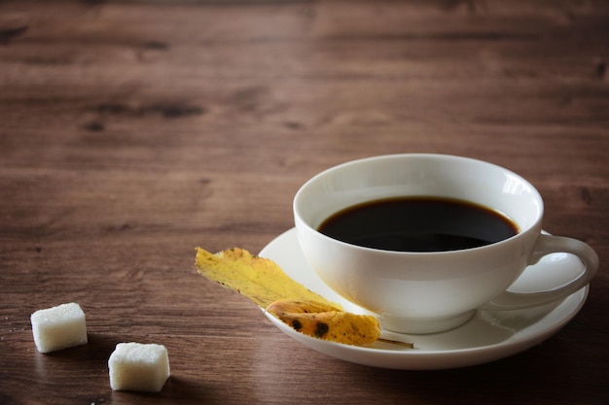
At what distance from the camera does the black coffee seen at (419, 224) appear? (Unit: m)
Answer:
0.524 metres.
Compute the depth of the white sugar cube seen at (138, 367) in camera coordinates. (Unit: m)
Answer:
0.470 metres.
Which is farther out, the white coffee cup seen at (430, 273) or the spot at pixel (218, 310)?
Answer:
The spot at pixel (218, 310).
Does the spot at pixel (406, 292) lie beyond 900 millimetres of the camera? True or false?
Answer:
False.
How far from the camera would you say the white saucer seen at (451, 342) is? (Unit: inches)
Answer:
19.0 inches.
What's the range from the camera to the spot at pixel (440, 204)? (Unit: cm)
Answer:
54.0 centimetres.
